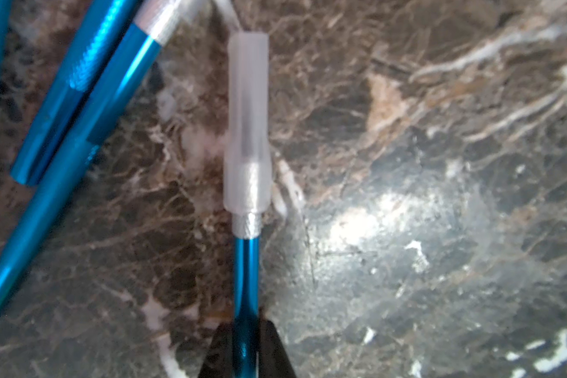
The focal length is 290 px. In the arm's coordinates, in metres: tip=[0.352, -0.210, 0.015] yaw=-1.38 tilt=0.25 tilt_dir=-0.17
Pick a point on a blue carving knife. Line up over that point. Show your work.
Blue carving knife: pixel (247, 275)
Going straight down, the gripper lands at: (244, 336)
Error right in the picture ≈ 0.001 m
Error up in the picture ≈ 0.024 m
Picture right, in the arm's axes = (cos(yaw), sin(yaw)) = (cos(-1.38), sin(-1.38)) = (0.190, -0.982)
Picture up, in the arm's axes = (-sin(yaw), cos(yaw)) = (0.982, 0.190)
Move = error right * picture right + error up * picture up = 0.001 * (0.190, -0.982) + 0.024 * (0.982, 0.190) = (0.024, 0.004) m
Goal = tip + move = (0.352, -0.210) + (0.024, 0.004) = (0.376, -0.206) m
Length of the move = sqrt(0.024^2 + 0.004^2) = 0.024 m
Lined up before the move (within 0.02 m)? 0.024 >= 0.02, so no
